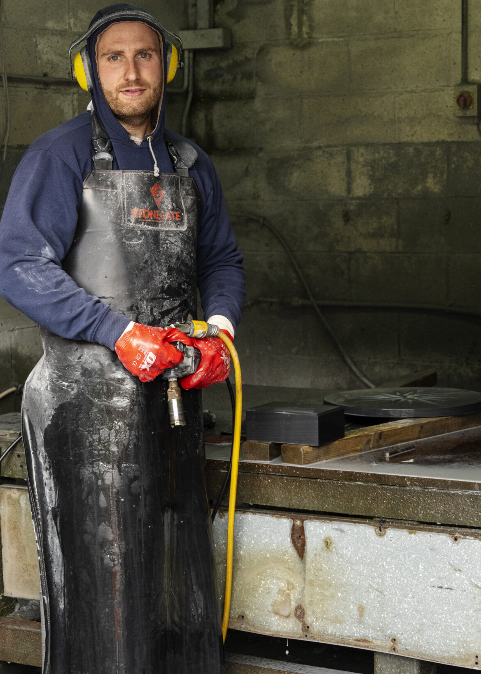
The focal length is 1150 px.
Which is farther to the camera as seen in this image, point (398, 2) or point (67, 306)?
point (398, 2)

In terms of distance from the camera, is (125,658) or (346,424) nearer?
(125,658)

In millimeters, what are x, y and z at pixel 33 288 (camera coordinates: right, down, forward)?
(-388, -91, 2150)

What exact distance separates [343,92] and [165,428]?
8.96 ft

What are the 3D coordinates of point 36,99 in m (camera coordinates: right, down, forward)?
(-0.75, -0.87, 4.18)

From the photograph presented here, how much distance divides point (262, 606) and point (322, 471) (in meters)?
0.33

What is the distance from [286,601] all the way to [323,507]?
0.22 metres

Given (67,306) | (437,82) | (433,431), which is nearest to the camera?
(67,306)

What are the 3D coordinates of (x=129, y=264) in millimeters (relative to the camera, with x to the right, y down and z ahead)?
(-215, -141, 2235)

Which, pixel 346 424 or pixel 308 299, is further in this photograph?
pixel 308 299

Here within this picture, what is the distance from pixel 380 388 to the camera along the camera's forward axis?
2.94 m

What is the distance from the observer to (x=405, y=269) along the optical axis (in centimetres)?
463

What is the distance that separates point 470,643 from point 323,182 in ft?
9.23

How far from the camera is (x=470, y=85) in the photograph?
14.5 ft

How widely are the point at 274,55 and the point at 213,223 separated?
2511 mm

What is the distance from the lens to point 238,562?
97.9 inches

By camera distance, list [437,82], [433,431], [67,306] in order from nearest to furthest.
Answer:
[67,306]
[433,431]
[437,82]

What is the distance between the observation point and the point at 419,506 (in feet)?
7.48

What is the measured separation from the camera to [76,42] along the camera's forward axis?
2.25m

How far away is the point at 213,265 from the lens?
2533mm

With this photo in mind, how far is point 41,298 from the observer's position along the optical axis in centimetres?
215

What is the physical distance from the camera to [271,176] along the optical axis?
4.88 meters

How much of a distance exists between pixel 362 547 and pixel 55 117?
2.50 meters
